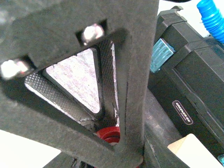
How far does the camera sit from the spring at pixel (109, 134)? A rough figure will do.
9 cm, roughly.

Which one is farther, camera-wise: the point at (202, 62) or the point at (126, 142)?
That's the point at (202, 62).

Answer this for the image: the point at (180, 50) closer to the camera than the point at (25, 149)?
no

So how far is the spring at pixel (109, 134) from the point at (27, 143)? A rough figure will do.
21 cm

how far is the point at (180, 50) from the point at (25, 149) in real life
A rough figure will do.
~33 cm

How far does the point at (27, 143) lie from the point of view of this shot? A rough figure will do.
Roughly 23 cm.

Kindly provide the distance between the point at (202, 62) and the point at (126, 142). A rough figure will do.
Roughly 25 cm.

